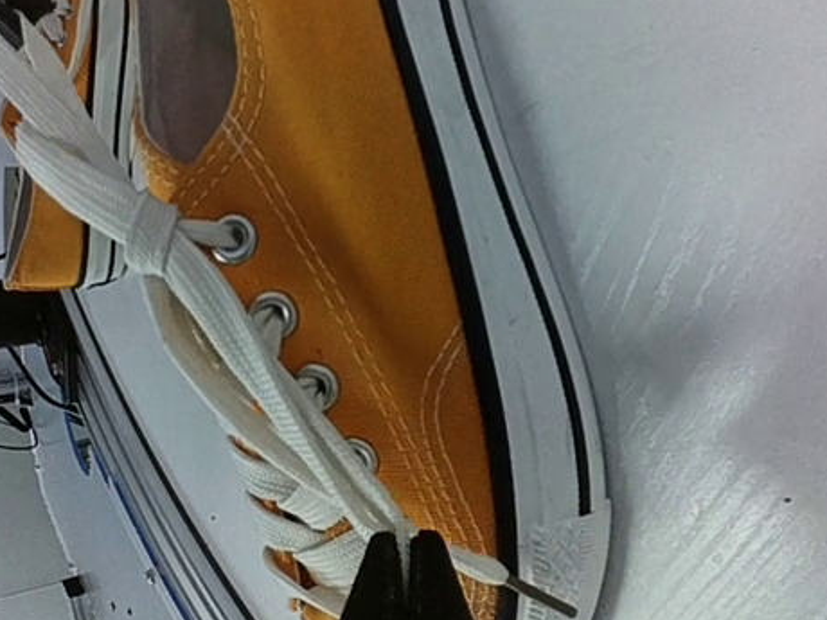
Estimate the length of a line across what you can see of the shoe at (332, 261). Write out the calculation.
Physical size ≈ 8.1 cm
Opposite edges: (175, 358), (506, 155)
Apparent size = √((506 - 175)² + (358 - 155)²) = 388 px
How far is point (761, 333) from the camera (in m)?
0.10
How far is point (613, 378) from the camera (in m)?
0.12
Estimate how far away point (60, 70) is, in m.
0.13
